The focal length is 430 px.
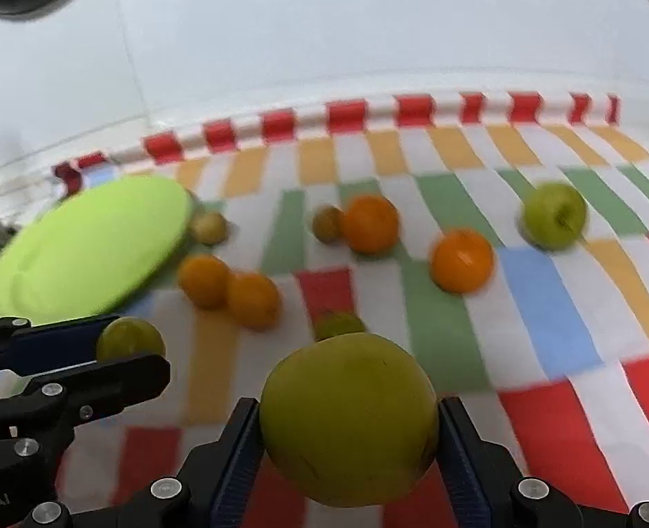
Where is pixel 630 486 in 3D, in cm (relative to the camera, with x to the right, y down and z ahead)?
(14.3, 10.2, 14.0)

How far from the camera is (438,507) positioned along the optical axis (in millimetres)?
156

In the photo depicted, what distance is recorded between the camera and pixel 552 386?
0.192 meters

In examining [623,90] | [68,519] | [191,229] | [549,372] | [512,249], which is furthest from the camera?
[623,90]

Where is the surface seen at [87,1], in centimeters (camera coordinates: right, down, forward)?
(-26.6, -29.5, 35.1)

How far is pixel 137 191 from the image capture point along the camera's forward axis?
0.393m

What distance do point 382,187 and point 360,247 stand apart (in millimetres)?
99

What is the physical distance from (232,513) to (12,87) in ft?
1.869

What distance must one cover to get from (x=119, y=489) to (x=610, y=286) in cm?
32.2

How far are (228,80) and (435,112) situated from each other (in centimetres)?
23.3

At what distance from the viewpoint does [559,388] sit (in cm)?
19.0

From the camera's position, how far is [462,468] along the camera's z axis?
81 millimetres

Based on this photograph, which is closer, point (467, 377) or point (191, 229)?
point (467, 377)

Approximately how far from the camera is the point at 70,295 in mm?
299

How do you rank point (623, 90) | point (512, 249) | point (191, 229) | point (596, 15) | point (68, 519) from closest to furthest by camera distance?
point (68, 519) < point (512, 249) < point (191, 229) < point (596, 15) < point (623, 90)

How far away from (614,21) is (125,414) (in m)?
0.638

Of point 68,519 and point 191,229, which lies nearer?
point 68,519

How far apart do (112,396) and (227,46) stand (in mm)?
403

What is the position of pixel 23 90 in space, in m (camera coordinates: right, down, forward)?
(-0.380, -0.224, 0.403)

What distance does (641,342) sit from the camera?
0.200m

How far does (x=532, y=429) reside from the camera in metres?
0.176

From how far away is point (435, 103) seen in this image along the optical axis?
1.428 feet

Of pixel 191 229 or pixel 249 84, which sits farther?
pixel 249 84
